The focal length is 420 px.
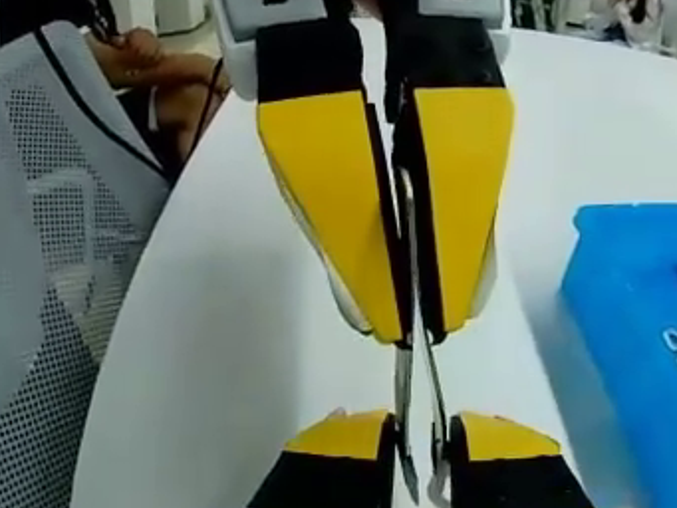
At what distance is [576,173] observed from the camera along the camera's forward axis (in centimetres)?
30.2

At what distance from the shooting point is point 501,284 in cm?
22.2

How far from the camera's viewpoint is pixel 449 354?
0.192m

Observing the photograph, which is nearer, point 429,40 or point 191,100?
point 429,40

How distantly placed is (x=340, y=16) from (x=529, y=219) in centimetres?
22.1

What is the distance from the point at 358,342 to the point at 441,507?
0.288ft

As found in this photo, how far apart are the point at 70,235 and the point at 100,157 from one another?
61mm

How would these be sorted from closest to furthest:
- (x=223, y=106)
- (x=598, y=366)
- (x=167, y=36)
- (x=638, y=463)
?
1. (x=638, y=463)
2. (x=598, y=366)
3. (x=223, y=106)
4. (x=167, y=36)

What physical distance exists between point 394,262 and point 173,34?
4.329m

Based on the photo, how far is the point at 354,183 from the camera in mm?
74

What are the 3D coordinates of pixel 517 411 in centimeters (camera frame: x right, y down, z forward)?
(7.7, 7.3, 16.7)

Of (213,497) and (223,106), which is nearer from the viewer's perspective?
(213,497)

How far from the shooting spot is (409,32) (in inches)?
3.19

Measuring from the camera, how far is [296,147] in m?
0.075

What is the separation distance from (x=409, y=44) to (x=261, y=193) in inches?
8.84

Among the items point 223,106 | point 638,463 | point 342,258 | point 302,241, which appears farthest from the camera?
point 223,106

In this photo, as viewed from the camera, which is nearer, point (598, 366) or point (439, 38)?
point (439, 38)

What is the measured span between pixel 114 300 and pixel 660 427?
31.5 centimetres

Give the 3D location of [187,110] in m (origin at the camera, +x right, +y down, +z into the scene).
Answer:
(-0.304, -0.269, 0.750)

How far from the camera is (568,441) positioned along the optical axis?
0.151 m

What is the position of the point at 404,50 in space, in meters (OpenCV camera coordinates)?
(0.012, -0.043, 0.080)

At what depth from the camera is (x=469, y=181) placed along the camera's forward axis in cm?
7.3

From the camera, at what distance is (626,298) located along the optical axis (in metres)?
0.149
